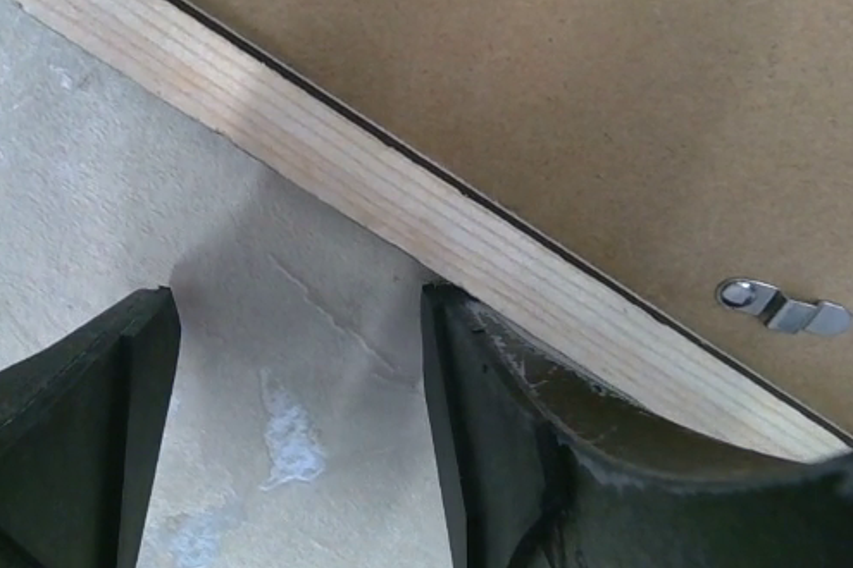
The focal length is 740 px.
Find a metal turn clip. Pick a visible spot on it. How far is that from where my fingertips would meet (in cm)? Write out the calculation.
Where the fingertips would meet: at (301, 304), depth ≈ 14.8 cm
Metal turn clip: at (784, 307), depth ≈ 13.9 cm
Forward = object depth − fingertip depth = 13.9 − 14.8 = -0.9 cm
Right of the fingertips ≈ 9.2 cm
Down from the fingertips ≈ -0.1 cm
Straight-line distance = √(forward² + right² + down²) = √((-0.9)² + 9.2² + (-0.1)²) = 9.2 cm
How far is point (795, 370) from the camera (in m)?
0.142
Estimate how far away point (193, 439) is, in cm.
16.4
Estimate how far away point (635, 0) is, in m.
0.125
